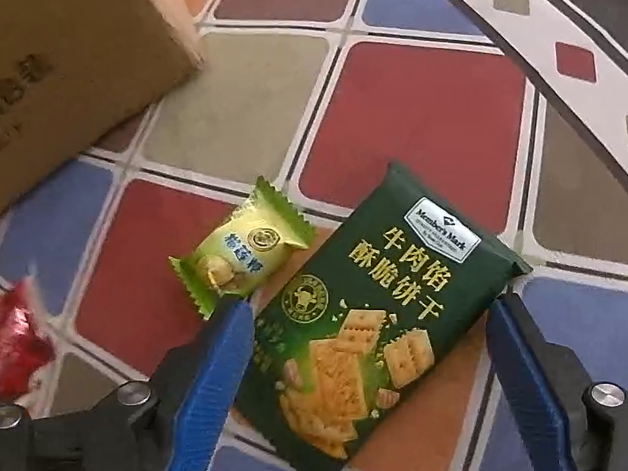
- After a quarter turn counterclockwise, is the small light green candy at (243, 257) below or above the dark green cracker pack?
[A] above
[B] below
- [B] below
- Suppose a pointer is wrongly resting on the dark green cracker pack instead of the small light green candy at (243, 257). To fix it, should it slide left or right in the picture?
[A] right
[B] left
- [B] left
